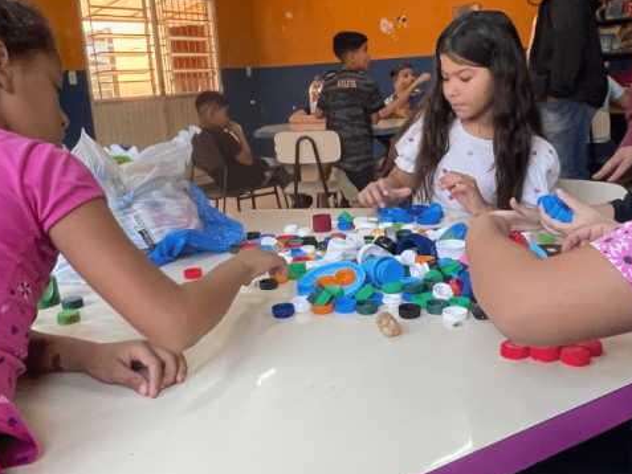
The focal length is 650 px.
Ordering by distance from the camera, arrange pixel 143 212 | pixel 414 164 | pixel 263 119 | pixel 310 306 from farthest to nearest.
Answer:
pixel 263 119 → pixel 414 164 → pixel 143 212 → pixel 310 306

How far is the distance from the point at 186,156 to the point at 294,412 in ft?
3.18

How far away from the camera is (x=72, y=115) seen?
616 cm

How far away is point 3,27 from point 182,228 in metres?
0.60

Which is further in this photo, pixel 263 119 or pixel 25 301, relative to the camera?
pixel 263 119

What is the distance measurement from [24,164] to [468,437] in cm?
60

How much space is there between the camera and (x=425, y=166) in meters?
2.07

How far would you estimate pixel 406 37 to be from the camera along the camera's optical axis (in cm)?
697

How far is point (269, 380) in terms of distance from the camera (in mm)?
795

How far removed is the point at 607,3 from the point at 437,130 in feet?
14.4

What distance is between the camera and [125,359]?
847mm

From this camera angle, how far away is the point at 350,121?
13.1 feet

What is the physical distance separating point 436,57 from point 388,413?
5.36ft

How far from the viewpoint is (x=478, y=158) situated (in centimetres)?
202

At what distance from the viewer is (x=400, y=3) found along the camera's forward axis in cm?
693

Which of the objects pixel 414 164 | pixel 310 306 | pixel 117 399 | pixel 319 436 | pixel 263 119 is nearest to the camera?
pixel 319 436

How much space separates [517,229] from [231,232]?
2.10 feet

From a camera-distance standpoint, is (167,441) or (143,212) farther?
(143,212)

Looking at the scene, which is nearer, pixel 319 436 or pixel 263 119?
pixel 319 436

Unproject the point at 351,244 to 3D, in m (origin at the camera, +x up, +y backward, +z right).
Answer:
(-0.01, -1.30, 0.07)

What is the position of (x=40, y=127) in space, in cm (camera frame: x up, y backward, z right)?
(16, -98, -41)

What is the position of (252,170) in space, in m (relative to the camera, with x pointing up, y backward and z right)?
(0.49, -4.76, -0.46)

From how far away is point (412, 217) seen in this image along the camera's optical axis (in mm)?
1579
